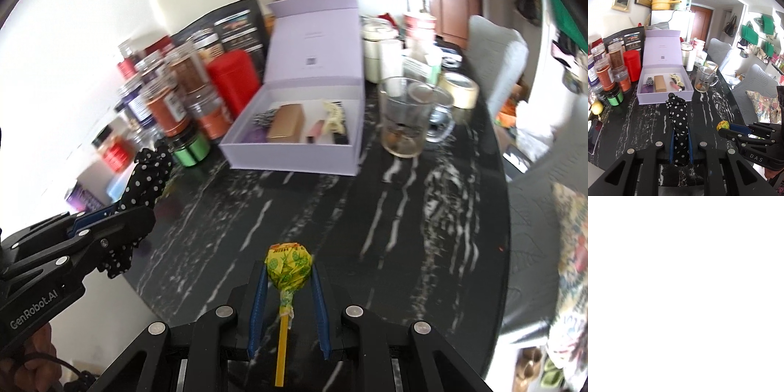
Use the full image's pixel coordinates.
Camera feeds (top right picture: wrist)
Between the open lilac box @ (664, 96) and the lollipop @ (722, 125), what's closest to the camera?
=> The lollipop
Quick one: depth of the surface at (680, 55)? Answer in mm.
=> 506 millimeters
Check whether the red canister @ (632, 65) lies at a greater depth than the dark marble table @ (635, 120). (yes/no)
=> Yes
closer to camera: the surface at (607, 76) or the gold case @ (660, 83)?
=> The surface at (607, 76)
hey which is further back, the surface at (736, 113) or the surface at (690, 61)
=> The surface at (690, 61)
What distance is there between the dark marble table @ (635, 120) and the red canister @ (632, 65)? Answer in mm.
=> 257 millimeters
How far is the lollipop @ (722, 125) from the gold case @ (660, 83)? Answer in mm.
=> 309 millimeters
In three-dimensional space, how far apart are the surface at (736, 113) and the open lilac box @ (664, 96)? Answer in mm.
=> 350 millimeters
